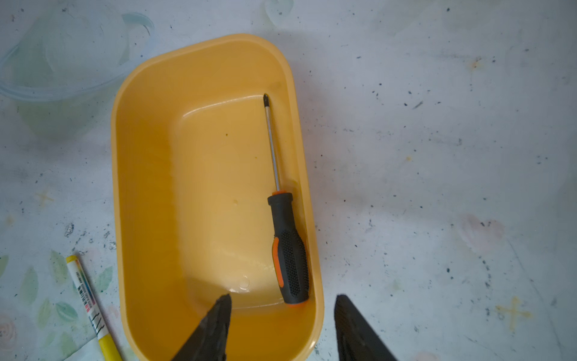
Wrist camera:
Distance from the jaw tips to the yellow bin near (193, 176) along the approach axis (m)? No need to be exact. 0.15 m
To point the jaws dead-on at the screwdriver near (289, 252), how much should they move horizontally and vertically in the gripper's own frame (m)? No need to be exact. 0.01 m right and 0.04 m down
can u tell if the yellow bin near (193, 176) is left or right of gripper left
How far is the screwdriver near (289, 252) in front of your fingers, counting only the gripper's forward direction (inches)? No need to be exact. 3 in
